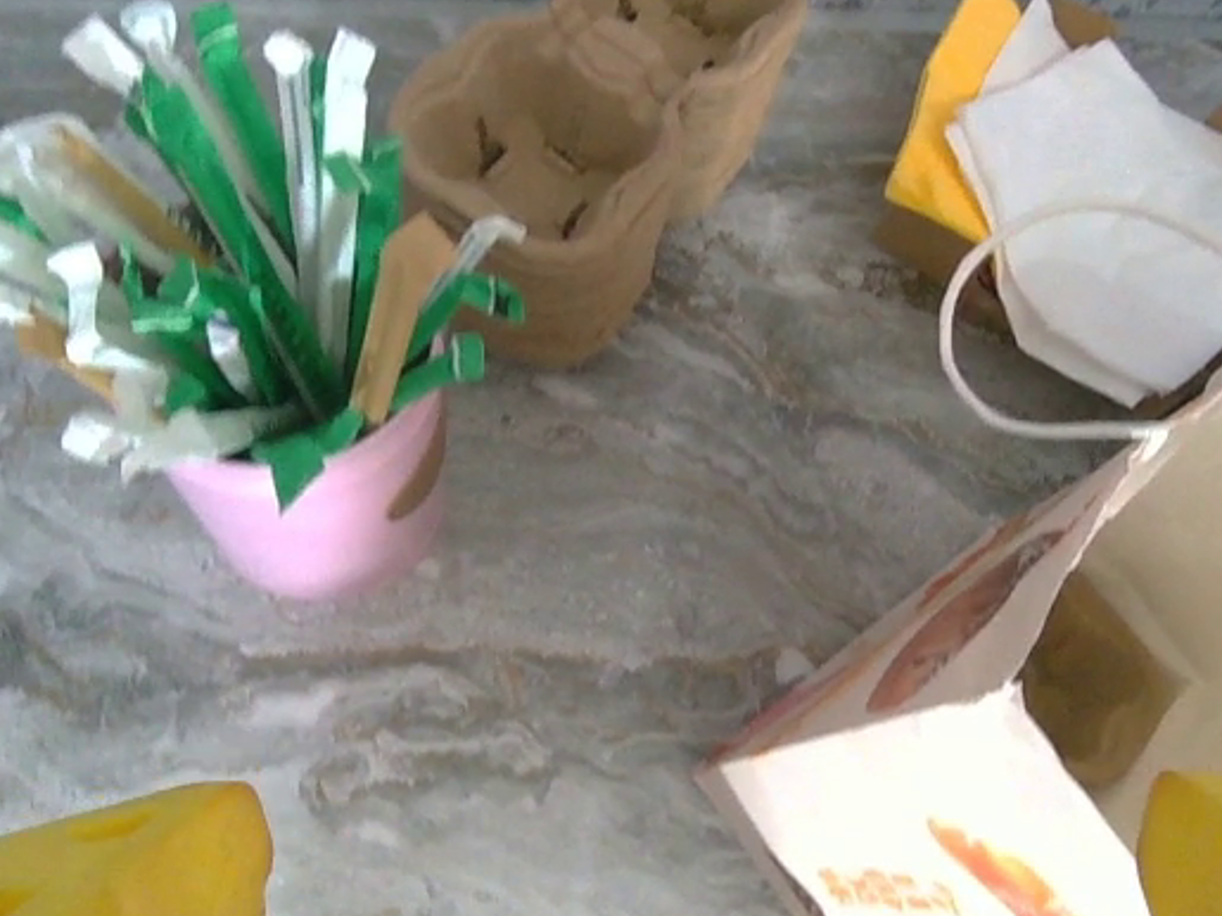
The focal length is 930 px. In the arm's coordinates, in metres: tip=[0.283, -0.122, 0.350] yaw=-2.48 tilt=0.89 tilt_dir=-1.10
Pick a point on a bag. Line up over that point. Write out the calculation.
Bag: pixel (959, 836)
Where the gripper would land: (519, 876)
Offset right in the image ≈ 0.091 m
Offset up in the image ≈ 0.006 m
Image right, in the arm's axes = (cos(yaw), sin(yaw)) = (cos(-2.48), sin(-2.48)) = (-0.789, -0.614)
Image up, in the arm's axes = (-sin(yaw), cos(yaw)) = (0.614, -0.789)
Move = offset right · image right + offset up · image up = 0.091 · (-0.789, -0.614) + 0.006 · (0.614, -0.789) = (-0.068, -0.061) m
New position = tip + move = (0.283, -0.122) + (-0.068, -0.061) = (0.215, -0.183) m
Length of the move = √((-0.068)² + (-0.061)²) = 0.091 m
Lined up before the move (within 0.02 m)? 0.091 ≥ 0.02, so no
